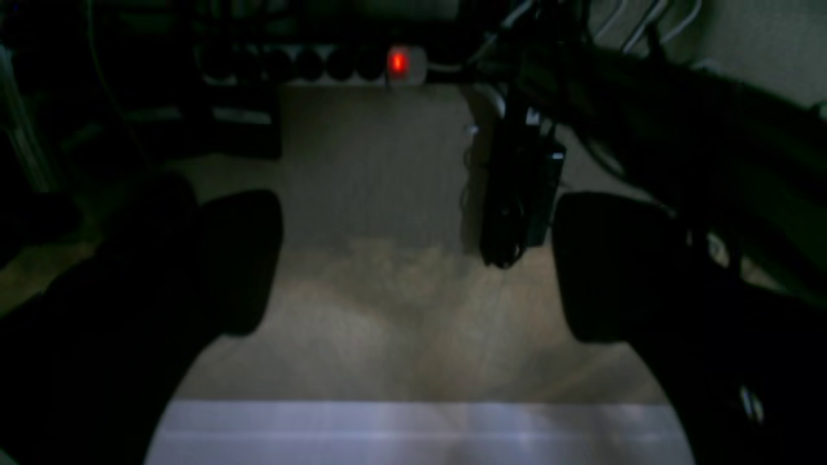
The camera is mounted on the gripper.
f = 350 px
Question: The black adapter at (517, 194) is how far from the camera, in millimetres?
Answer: Looks like 604mm.

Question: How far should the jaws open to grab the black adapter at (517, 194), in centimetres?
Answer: Looks like 7.9cm.

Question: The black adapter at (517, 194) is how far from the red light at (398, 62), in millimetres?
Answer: Looks like 290mm.

